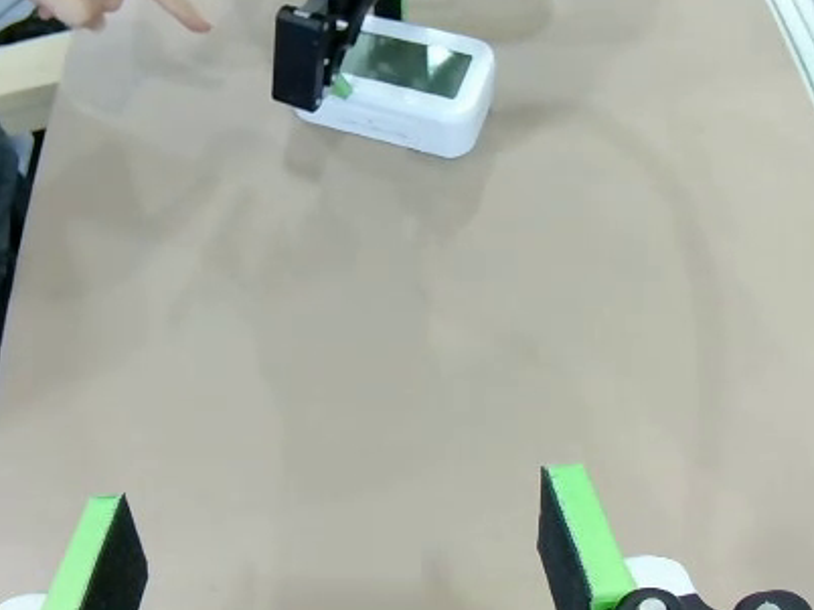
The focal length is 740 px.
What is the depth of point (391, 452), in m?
0.409
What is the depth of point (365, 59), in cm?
47.0
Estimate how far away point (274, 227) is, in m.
0.479
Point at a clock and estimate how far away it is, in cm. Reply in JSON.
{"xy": [416, 92], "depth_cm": 45.3}
